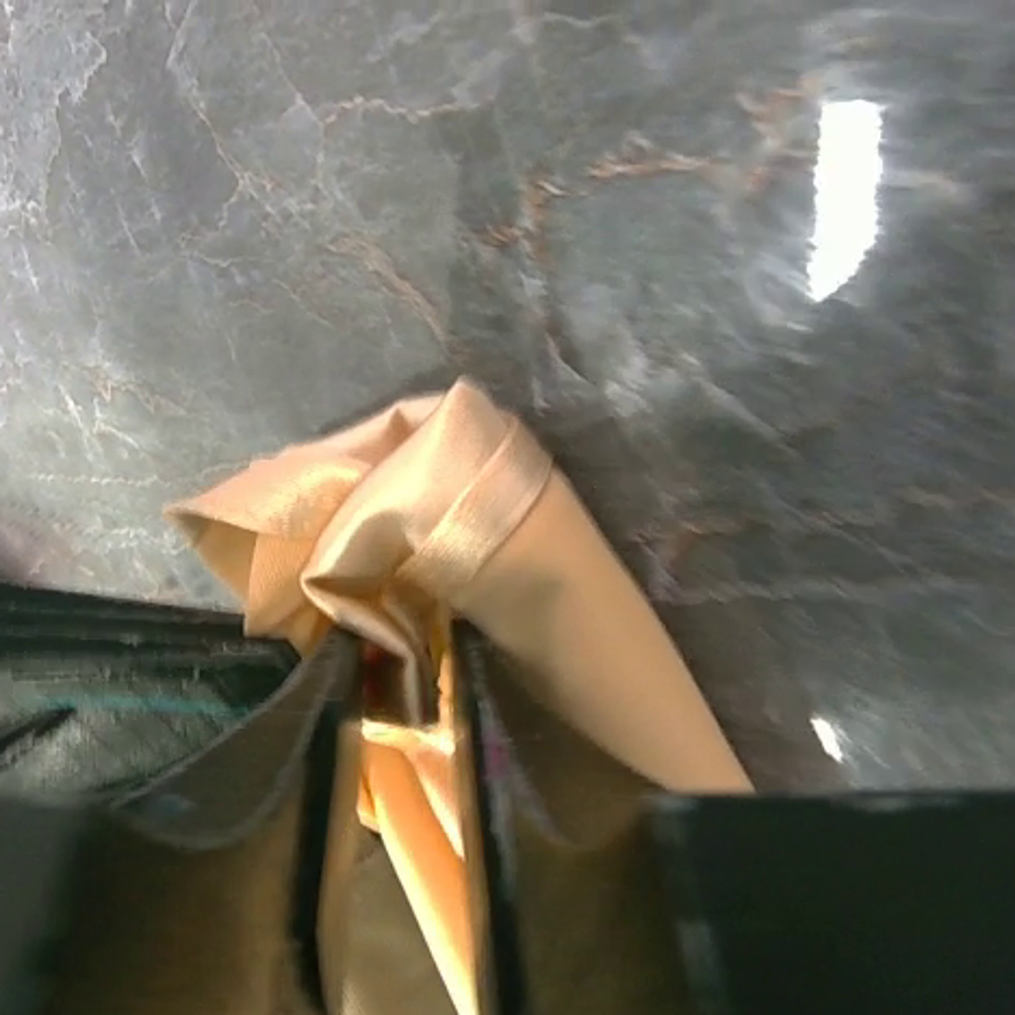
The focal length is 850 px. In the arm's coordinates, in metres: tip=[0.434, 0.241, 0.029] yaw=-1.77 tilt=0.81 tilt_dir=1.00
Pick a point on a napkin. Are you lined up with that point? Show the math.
Napkin: at (445, 521)
Spot straight below the gripper: (463, 601)
Error right in the image: about 0.013 m (measured parallel to the ground, though from here the point appears left of the landing spot)
Error up in the image: about 0.034 m
Image right, in the arm's axes = (cos(yaw), sin(yaw)) = (cos(-1.77), sin(-1.77)) = (-0.198, -0.980)
Image up, in the arm's axes = (-sin(yaw), cos(yaw)) = (0.980, -0.198)
Move = error right * image right + error up * image up = 0.013 * (-0.198, -0.980) + 0.034 * (0.980, -0.198) = (0.031, -0.019) m
Goal = tip + move = (0.434, 0.241) + (0.031, -0.019) = (0.465, 0.222) m
Length of the move = sqrt(0.031^2 + (-0.019)^2) = 0.036 m
Lined up (within 0.02 m)? 0.036 >= 0.02, so no
